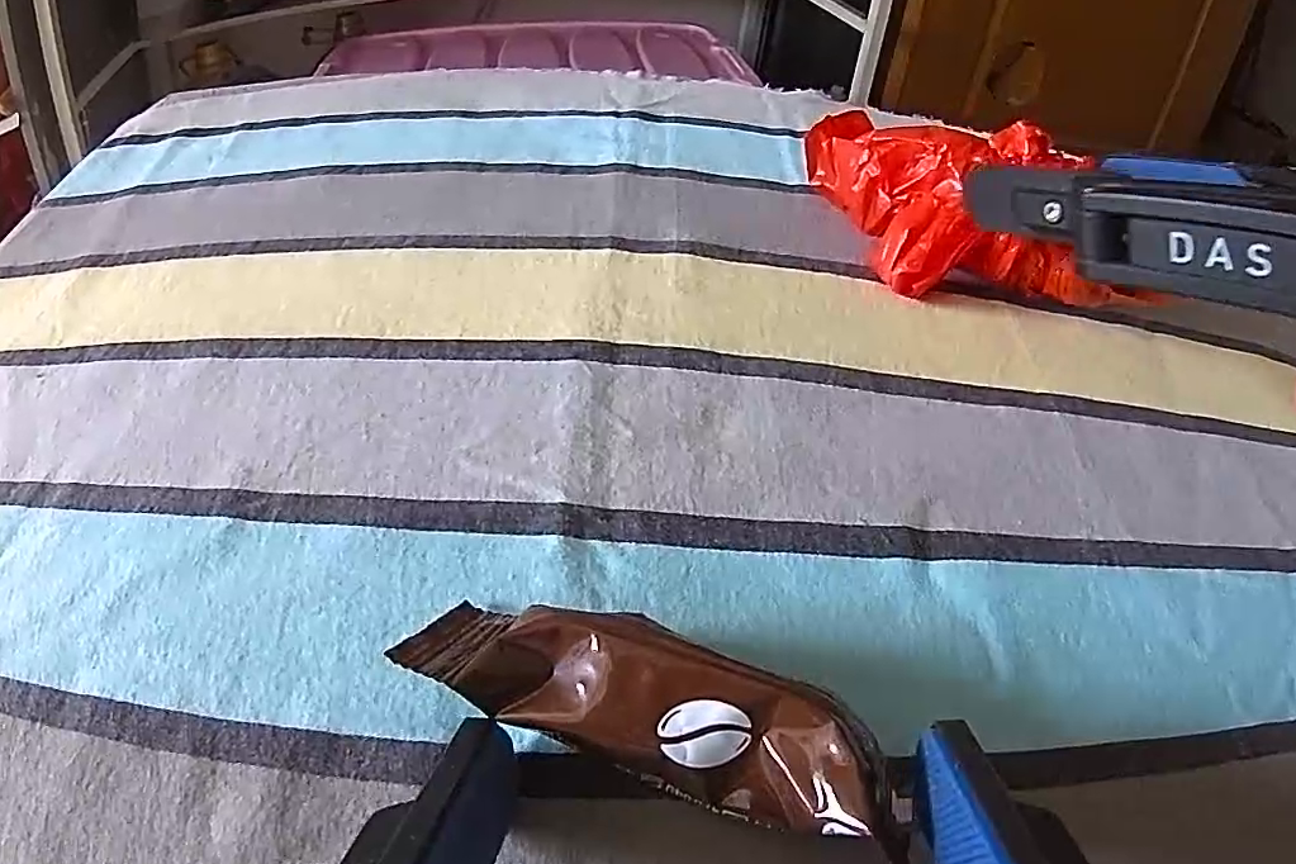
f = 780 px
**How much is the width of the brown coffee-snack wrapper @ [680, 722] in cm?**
~2.1 centimetres

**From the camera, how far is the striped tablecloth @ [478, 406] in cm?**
~16.7 centimetres

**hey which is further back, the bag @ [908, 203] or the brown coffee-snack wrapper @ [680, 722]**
the bag

